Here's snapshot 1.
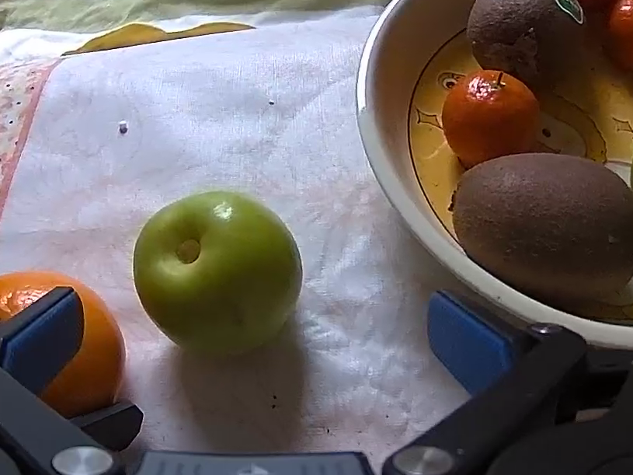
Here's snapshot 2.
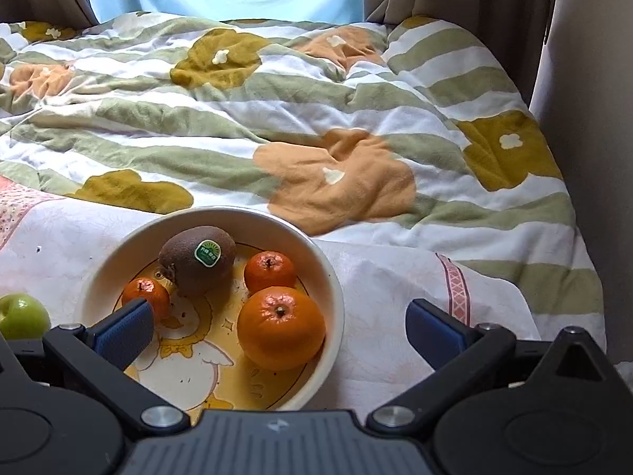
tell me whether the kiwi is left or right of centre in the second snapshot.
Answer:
left
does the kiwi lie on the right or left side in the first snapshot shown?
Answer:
right
